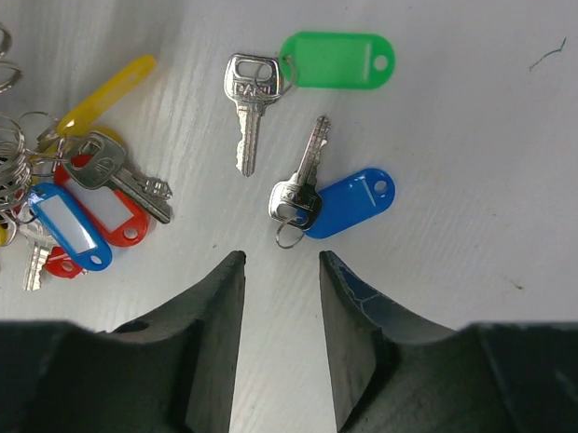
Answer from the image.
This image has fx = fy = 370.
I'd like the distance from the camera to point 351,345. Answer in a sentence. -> Point 351,345 sits 3.2 in from the camera.
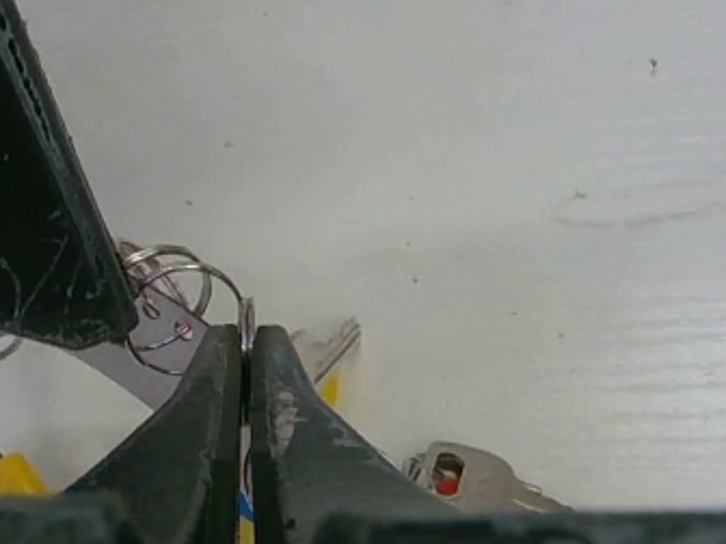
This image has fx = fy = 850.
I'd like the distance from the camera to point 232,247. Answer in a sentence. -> Point 232,247 sits 9.2 in from the camera.
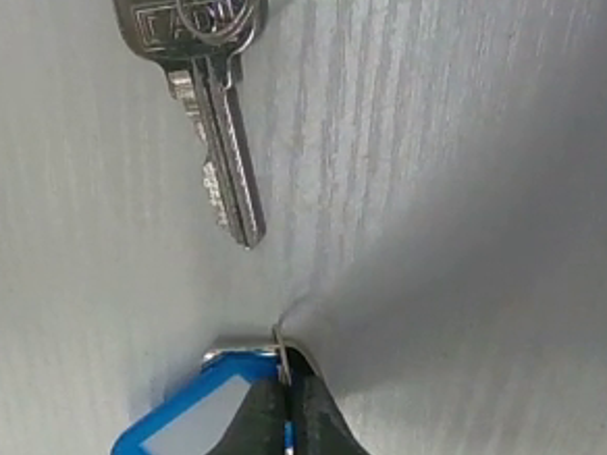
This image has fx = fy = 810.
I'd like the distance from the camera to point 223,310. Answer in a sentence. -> Point 223,310 sits 5.9 in from the camera.
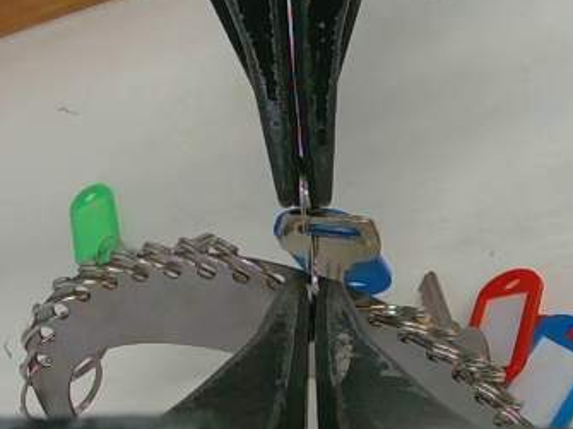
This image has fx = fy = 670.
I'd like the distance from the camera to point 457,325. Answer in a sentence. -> Point 457,325 sits 8.3 in from the camera.
